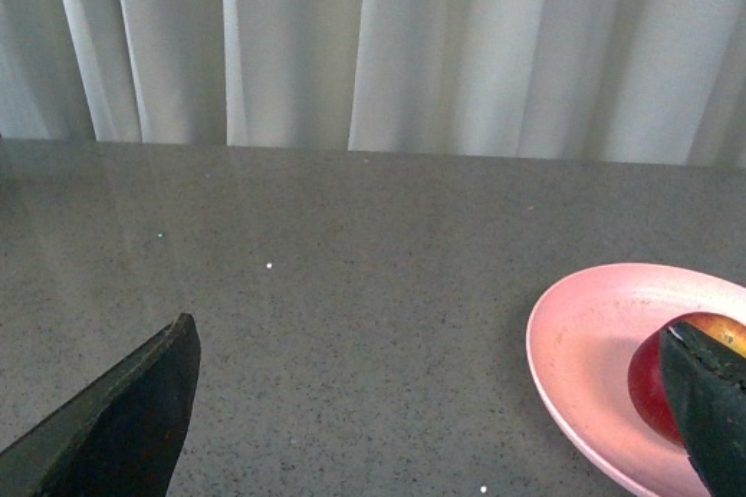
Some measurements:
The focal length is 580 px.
Say whether the arm needs to shift left or right to align with the plate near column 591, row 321. right
What distance along the pointing axis separates the jaws from the plate, in centimeters? No need to be exact. Just the number. 27
